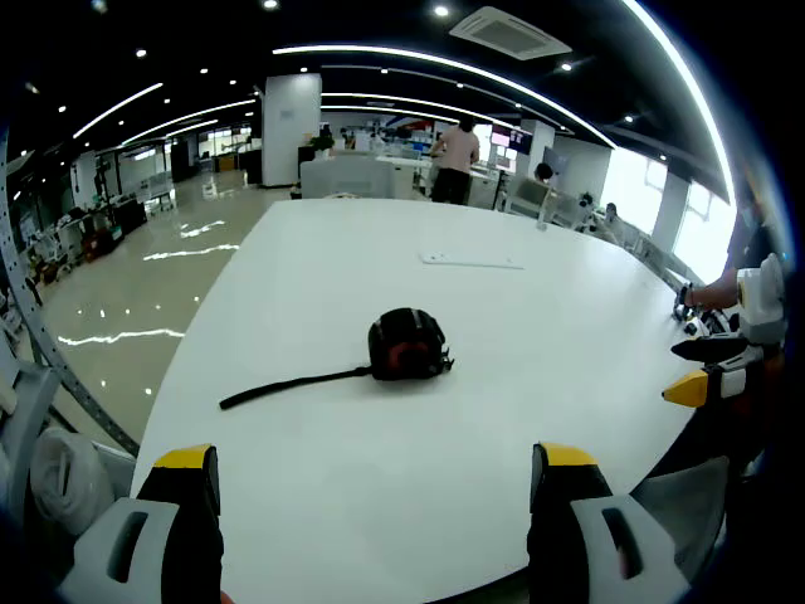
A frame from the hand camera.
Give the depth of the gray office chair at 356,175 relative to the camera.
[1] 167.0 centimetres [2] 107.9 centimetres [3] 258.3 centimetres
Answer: [2]
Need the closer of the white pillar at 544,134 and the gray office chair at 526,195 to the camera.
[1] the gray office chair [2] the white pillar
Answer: [1]
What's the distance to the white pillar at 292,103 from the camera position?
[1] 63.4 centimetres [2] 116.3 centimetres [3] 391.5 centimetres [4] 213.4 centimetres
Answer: [3]
